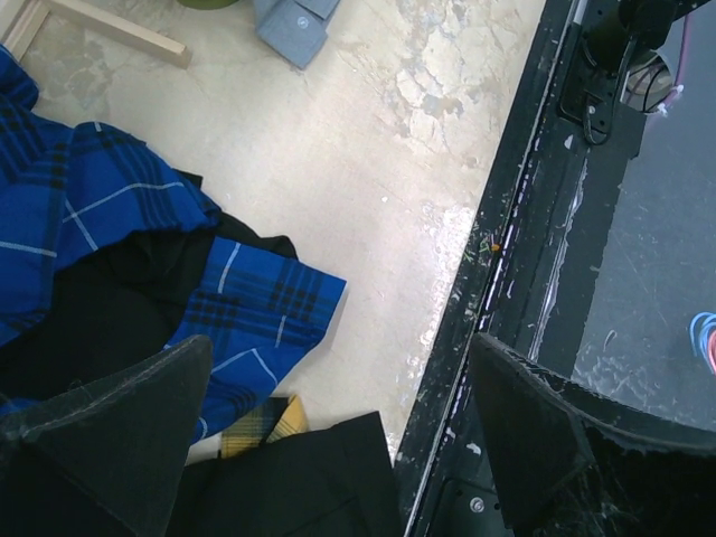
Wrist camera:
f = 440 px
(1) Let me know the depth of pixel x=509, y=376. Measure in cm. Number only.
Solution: 10.9
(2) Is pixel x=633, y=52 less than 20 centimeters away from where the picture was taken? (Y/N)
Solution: N
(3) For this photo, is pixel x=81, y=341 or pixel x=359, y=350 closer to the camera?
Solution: pixel x=81, y=341
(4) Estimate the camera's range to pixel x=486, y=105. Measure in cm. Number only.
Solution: 48.7
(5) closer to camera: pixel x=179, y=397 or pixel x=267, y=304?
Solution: pixel x=179, y=397
